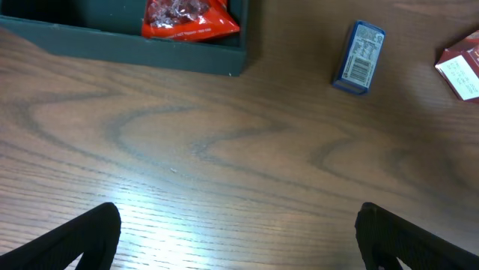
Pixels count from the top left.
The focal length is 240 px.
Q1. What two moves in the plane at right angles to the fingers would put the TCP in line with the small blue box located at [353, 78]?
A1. Right 5.1 inches / up 0.6 inches

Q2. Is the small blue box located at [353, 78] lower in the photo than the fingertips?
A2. No

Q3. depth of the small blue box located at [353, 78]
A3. 10.8 inches

